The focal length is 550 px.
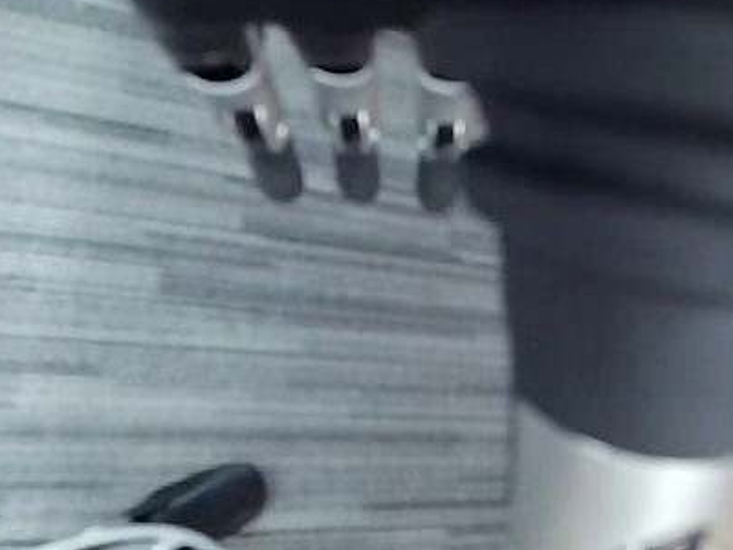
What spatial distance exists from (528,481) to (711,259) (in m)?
0.031

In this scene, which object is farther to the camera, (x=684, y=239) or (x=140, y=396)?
(x=140, y=396)

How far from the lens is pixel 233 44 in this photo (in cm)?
8.9

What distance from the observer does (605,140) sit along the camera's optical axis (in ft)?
0.138

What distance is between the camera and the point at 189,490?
508 millimetres

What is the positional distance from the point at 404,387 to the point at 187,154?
33.7 cm

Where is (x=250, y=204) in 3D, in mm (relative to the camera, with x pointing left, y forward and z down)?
(123, 621, -75)

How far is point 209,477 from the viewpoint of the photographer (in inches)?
20.81

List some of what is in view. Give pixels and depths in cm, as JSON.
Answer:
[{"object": "grey striped carpet", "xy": [110, 314], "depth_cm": 56.7}]

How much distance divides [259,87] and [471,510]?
58.0 centimetres

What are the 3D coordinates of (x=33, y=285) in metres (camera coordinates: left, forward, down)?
(0.306, 0.560, 0.011)

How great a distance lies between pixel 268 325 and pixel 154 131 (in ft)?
0.765

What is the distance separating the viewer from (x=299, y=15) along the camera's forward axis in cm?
6.7

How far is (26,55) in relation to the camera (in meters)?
0.613

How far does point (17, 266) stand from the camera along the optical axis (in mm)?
562

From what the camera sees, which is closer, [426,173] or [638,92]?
[638,92]

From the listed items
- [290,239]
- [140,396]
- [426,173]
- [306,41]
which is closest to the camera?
[306,41]

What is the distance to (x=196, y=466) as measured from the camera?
1.798 feet
